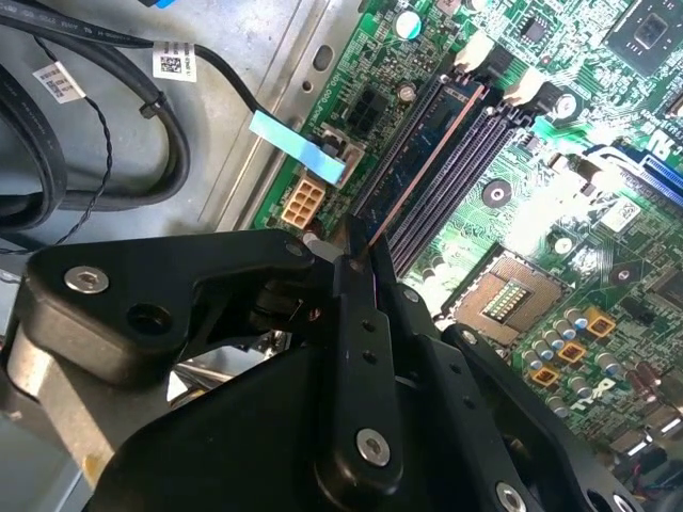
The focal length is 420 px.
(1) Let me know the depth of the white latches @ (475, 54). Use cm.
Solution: about 13.1 cm
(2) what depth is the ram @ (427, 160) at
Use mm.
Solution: about 150 mm
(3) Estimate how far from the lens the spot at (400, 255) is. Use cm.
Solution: about 17.8 cm
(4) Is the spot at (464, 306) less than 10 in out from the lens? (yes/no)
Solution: yes
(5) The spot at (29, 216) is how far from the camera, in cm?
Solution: about 16.1 cm
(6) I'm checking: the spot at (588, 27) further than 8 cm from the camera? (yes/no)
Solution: yes
